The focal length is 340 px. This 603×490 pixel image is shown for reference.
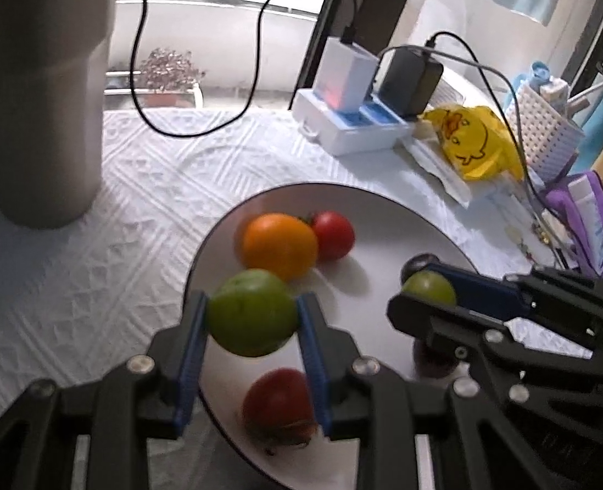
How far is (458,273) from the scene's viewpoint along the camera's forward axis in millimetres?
150

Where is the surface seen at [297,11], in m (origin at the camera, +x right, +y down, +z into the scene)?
(0.025, -1.319, 1.591)

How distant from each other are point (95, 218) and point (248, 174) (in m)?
0.109

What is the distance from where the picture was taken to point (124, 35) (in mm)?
1186

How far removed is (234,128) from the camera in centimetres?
25.9

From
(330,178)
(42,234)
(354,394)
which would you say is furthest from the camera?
(330,178)

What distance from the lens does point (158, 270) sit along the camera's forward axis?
6.35 inches

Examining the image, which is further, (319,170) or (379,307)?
(319,170)

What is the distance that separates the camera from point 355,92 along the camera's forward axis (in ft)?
0.876

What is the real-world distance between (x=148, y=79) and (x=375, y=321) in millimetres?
1494

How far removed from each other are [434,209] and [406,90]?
12.1 centimetres

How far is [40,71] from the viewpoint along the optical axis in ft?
0.280

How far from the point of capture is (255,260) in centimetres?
15.9

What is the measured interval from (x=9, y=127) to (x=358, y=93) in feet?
0.851

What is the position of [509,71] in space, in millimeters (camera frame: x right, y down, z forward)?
(1212, -909, 1431)

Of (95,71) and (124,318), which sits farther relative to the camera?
(124,318)

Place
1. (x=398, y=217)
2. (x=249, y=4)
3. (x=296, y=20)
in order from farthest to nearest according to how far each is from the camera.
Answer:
(x=296, y=20) → (x=249, y=4) → (x=398, y=217)

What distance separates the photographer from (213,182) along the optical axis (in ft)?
0.704

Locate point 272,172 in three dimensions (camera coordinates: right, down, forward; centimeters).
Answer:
(-2.0, -5.2, 23.9)

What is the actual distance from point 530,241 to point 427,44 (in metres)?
0.228

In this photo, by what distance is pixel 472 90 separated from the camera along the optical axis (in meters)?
1.748

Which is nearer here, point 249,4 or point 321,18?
point 321,18
